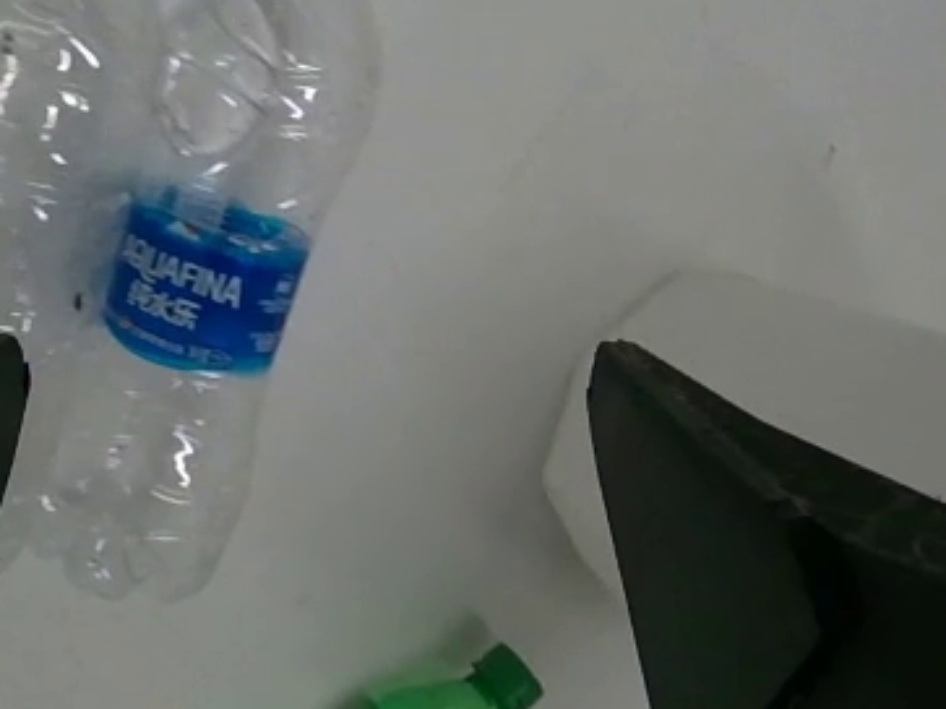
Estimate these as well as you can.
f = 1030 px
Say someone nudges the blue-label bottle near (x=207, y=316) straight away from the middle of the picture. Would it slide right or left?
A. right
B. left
B. left
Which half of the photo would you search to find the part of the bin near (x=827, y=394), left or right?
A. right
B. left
A. right
